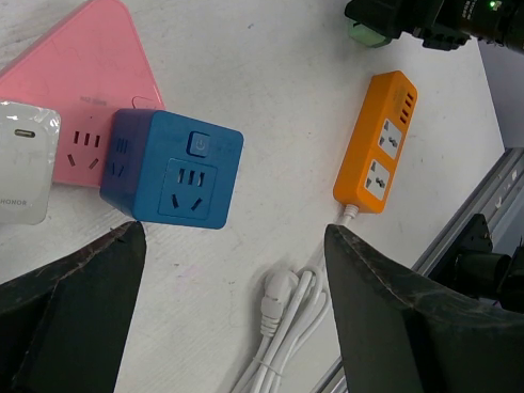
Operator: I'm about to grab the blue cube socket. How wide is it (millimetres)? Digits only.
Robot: 78
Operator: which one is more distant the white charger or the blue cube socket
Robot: blue cube socket
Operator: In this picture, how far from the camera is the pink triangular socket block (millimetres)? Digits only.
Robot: 247
